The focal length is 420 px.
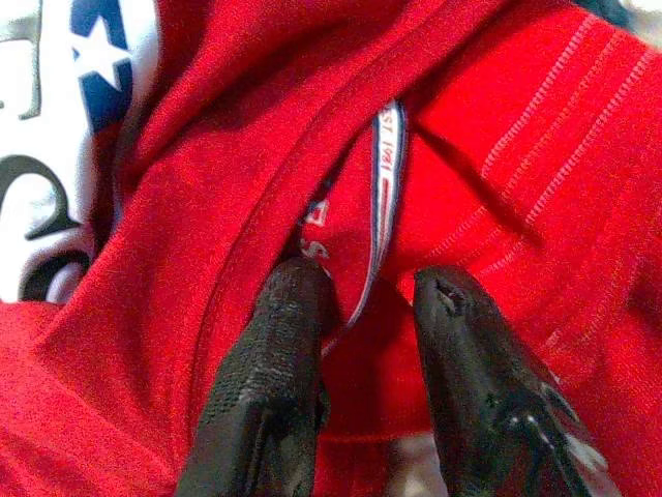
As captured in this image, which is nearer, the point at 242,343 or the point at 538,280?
the point at 242,343

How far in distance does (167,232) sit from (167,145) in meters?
0.020

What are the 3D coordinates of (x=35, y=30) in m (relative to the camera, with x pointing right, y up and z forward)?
(-0.060, 0.045, 0.085)

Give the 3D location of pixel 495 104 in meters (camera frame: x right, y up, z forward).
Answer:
(0.036, 0.031, 0.090)

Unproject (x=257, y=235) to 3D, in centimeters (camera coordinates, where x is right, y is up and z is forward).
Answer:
(-1.7, 0.3, 9.4)

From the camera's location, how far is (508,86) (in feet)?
0.293

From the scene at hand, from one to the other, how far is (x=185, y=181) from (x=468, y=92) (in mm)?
67

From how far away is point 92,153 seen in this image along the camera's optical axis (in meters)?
0.092

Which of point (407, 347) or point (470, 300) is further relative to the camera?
point (407, 347)

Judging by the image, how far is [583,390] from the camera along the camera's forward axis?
0.102 m

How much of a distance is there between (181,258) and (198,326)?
0.016 meters

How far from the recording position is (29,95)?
8.7 cm

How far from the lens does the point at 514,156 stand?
0.291ft

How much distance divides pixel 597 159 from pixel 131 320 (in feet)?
0.349

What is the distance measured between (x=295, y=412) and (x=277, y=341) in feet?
0.038

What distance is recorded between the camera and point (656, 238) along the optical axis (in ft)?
0.276

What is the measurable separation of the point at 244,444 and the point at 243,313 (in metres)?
0.044

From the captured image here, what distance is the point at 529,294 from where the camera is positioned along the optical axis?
96mm

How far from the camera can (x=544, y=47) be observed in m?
0.086

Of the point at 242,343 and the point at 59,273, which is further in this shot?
the point at 59,273

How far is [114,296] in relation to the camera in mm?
93
